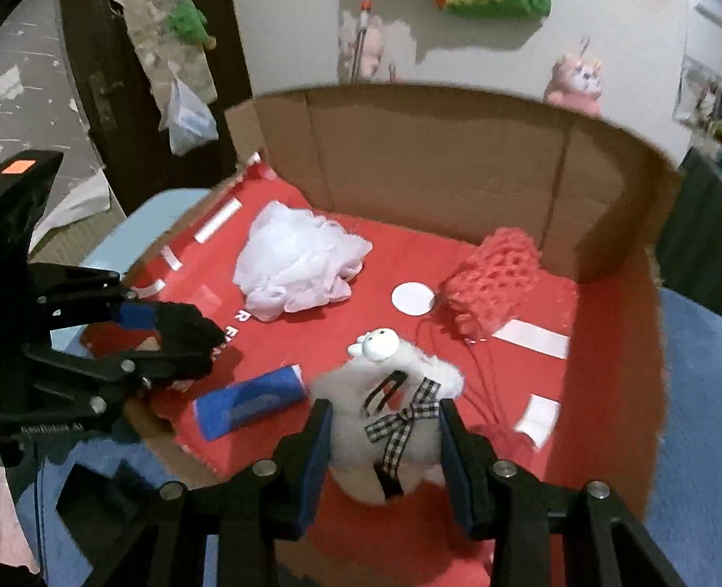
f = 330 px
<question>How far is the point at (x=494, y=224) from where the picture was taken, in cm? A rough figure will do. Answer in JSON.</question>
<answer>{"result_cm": 24}</answer>
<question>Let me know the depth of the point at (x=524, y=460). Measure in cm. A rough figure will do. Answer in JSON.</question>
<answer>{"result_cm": 13}</answer>
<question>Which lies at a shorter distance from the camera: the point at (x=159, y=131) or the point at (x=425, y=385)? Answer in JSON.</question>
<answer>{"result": "point at (x=425, y=385)"}</answer>
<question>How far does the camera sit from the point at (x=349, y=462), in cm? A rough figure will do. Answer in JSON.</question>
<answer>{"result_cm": 11}</answer>
